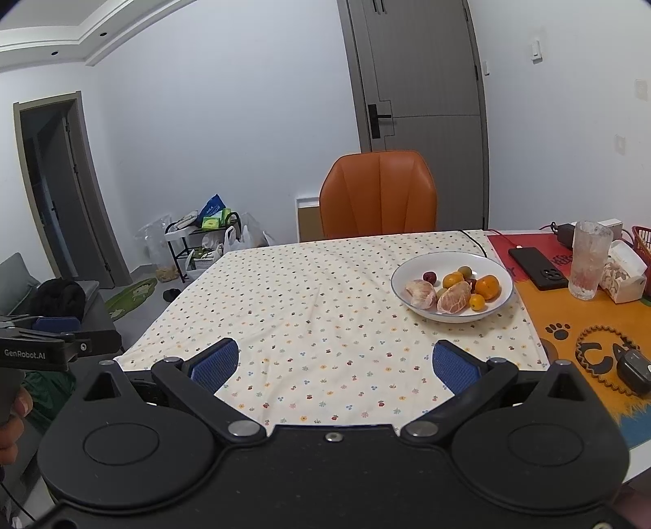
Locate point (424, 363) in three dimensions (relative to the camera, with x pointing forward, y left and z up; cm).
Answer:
(37.6, -12.0, -12.6)

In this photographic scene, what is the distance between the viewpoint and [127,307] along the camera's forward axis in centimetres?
220.8

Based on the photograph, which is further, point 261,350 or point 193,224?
point 193,224

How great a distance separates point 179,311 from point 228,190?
1.872 meters

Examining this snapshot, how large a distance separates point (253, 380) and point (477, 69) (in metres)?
2.186

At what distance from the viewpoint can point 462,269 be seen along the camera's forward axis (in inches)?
20.55

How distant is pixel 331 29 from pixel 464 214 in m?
1.634

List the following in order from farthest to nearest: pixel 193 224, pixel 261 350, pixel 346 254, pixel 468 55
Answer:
pixel 193 224, pixel 468 55, pixel 346 254, pixel 261 350

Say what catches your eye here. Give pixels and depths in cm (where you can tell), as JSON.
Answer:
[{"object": "orange paw-print mat", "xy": [578, 322], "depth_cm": 36.9}, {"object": "floral tablecloth", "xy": [317, 309], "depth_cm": 53.0}, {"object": "glass", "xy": [588, 261]}, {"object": "orange chair", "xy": [379, 195], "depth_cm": 124.1}, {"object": "black phone", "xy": [537, 267], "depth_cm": 51.4}, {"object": "tissue box", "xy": [623, 275]}]

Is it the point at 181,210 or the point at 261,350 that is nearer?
the point at 261,350

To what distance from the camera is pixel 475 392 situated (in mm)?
69

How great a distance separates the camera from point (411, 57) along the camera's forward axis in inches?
63.39

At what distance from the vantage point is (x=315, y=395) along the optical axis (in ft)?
1.178

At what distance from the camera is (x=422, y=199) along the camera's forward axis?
43.79 inches

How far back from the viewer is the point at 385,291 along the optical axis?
1.810ft

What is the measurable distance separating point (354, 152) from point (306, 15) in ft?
3.608

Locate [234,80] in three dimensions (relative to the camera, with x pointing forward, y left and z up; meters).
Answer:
(1.838, 0.730, 1.384)

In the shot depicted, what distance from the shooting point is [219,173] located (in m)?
2.192
